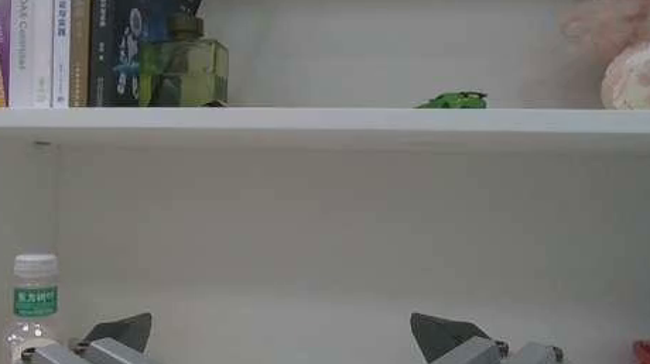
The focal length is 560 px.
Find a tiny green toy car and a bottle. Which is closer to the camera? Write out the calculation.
Tiny green toy car: at (469, 98), depth ~ 48.9 cm
Bottle: at (184, 68), depth ~ 59.9 cm
Depths: 48.9 < 59.9
Answer: tiny green toy car
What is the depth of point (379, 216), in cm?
68.5
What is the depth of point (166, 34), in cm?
65.7
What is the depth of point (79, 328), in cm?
75.2
